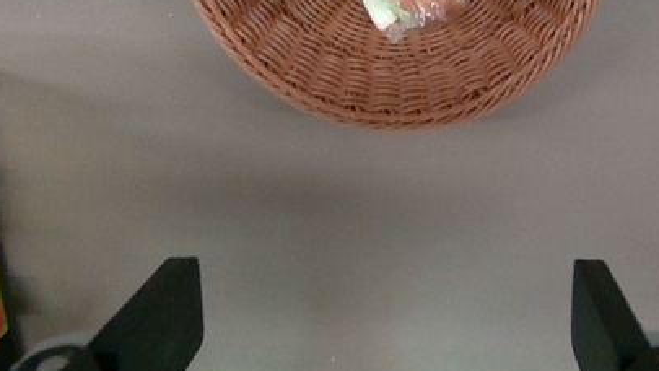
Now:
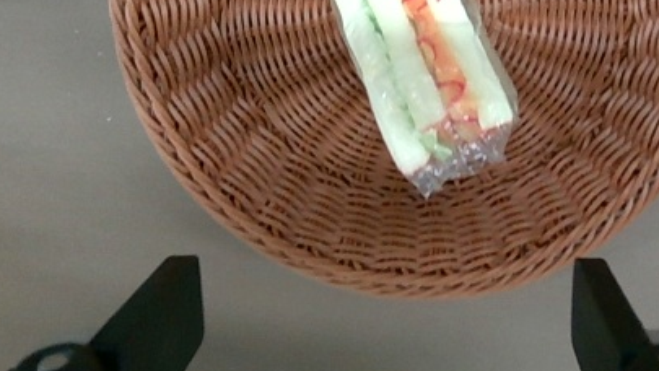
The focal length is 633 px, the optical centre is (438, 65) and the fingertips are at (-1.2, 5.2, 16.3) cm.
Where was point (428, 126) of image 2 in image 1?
out of view
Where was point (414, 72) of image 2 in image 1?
out of view
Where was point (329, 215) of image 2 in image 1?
[336, 76]
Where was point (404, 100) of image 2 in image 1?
out of view
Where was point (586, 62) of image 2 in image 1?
out of view
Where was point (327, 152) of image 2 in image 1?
[332, 31]
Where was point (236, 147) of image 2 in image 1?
[266, 29]
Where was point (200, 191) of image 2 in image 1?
[244, 59]
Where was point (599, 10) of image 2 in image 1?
out of view
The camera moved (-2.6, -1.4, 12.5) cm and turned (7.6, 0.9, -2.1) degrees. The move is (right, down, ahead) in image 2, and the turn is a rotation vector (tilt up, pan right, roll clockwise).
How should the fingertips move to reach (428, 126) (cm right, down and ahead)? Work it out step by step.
Same point in image 1: out of view, so can't triangulate
Estimated depth ≈ 22.9 cm
Right of the camera = (x - centre x) * depth / focal length = (428 - 438) * 22.9 / 633 = -0.4 cm
Down from the camera = (y - centre y) * depth / focal length = (126 - 65) * 22.9 / 633 = 2.2 cm
From the fingertips = (right, down, depth) - fingertips = (-0.4, 2.2, 22.9) - (-1.2, 5.2, 16.3) = (0.8, -3.0, 6.6) cm
Between the fingers? no
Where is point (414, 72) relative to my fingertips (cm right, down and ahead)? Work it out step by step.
Same point in image 1: out of view, so can't triangulate
Estimated depth ≈ 24.0 cm
Right of the camera = (x - centre x) * depth / focal length = (414 - 438) * 24.0 / 633 = -0.9 cm
Down from the camera = (y - centre y) * depth / focal length = (72 - 65) * 24.0 / 633 = 0.3 cm
From the fingertips = (right, down, depth) - fingertips = (-0.9, 0.3, 24.0) - (-1.2, 5.2, 16.3) = (0.3, -4.9, 7.7) cm
Between the fingers? no
